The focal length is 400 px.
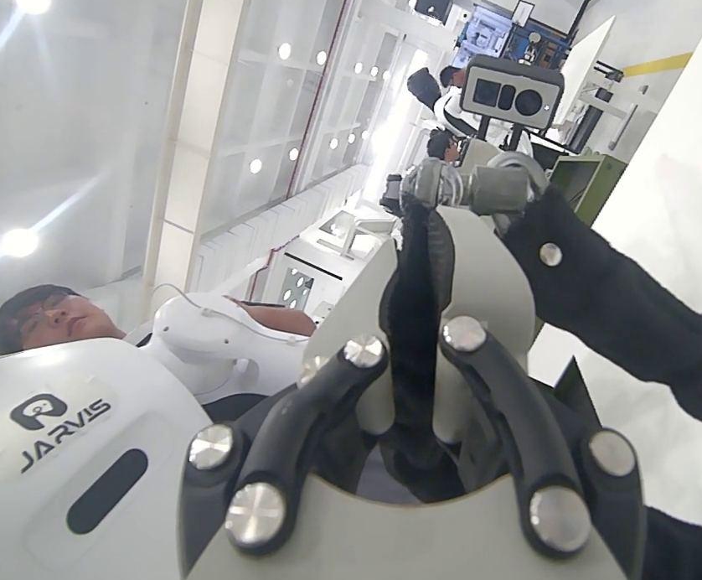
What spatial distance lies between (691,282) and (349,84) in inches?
218.75

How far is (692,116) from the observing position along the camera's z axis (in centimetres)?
40.3

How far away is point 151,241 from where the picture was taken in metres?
4.28

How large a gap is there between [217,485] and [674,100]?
2.185 ft

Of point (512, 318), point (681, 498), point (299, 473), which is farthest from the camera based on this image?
point (681, 498)

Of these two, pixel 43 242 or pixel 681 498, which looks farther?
pixel 43 242

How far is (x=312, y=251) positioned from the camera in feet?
18.17

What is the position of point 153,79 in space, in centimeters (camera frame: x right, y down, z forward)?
(-174.5, -185.1, 357.5)

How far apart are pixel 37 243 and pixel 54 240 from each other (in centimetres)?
13.6

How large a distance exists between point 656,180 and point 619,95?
2.66 metres

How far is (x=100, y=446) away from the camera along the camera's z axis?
1.094 ft

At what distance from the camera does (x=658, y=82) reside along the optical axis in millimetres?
2104

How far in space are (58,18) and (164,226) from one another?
198.2 centimetres

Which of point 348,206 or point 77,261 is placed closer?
point 77,261

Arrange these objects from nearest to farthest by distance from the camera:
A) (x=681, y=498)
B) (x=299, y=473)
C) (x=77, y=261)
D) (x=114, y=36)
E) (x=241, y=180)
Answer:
(x=299, y=473) → (x=681, y=498) → (x=114, y=36) → (x=77, y=261) → (x=241, y=180)

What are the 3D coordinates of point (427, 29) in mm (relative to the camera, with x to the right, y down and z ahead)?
(945, -3301, 4685)

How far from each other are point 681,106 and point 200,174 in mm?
4161

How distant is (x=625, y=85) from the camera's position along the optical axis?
2.55 meters

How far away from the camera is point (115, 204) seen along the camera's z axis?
154.72 inches

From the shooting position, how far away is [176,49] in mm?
3591

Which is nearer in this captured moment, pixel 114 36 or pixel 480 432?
pixel 480 432

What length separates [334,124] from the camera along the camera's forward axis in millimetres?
5361

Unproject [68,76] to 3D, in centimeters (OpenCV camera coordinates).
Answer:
(-209.0, -156.2, 301.0)
